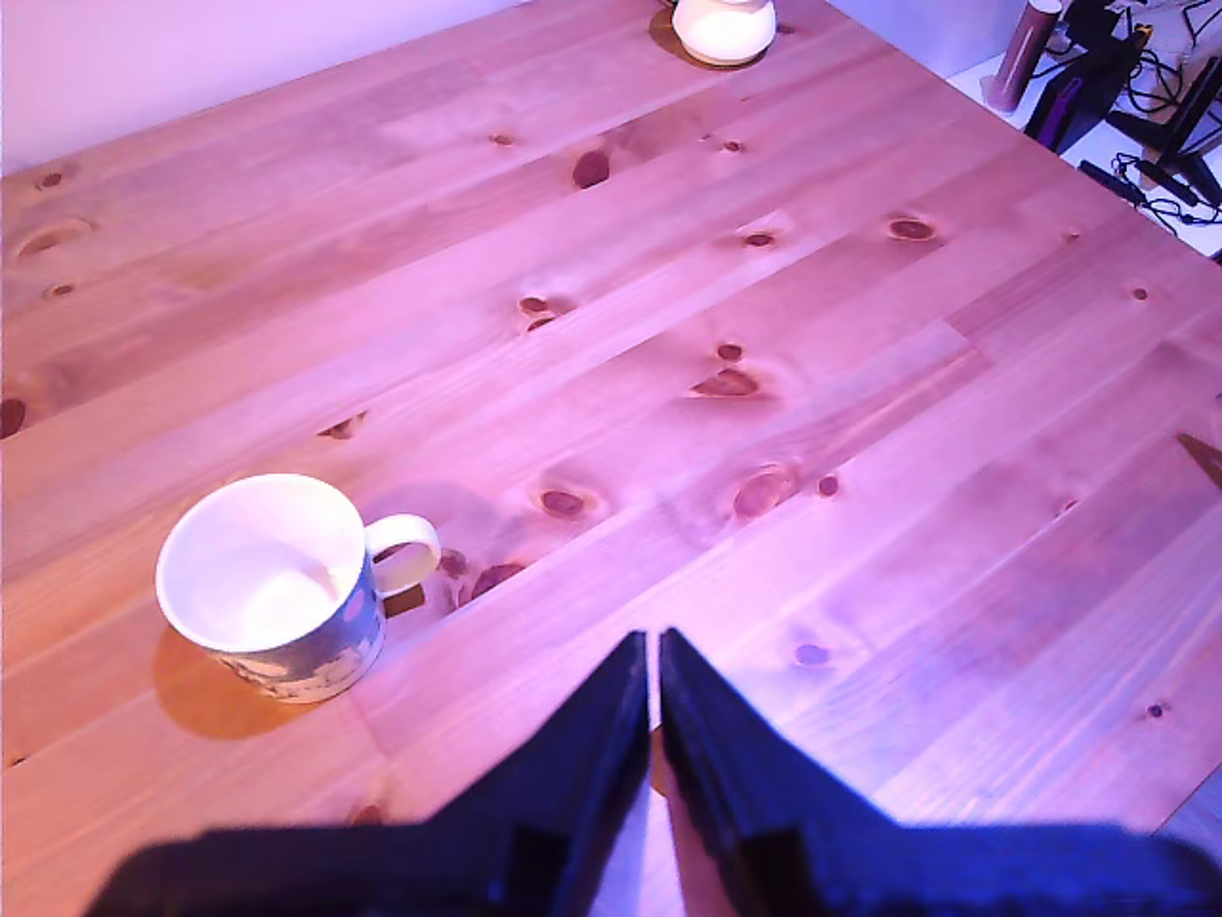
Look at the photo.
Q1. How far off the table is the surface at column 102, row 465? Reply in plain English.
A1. Its height is 0.0 cm.

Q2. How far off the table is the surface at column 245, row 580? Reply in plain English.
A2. Its height is 2.2 cm.

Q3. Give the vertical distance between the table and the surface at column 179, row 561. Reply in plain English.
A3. Its height is 7.4 cm.

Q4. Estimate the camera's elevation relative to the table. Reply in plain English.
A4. The camera is at 40.6 cm.

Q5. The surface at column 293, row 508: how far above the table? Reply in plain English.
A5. It's 6.2 cm up.

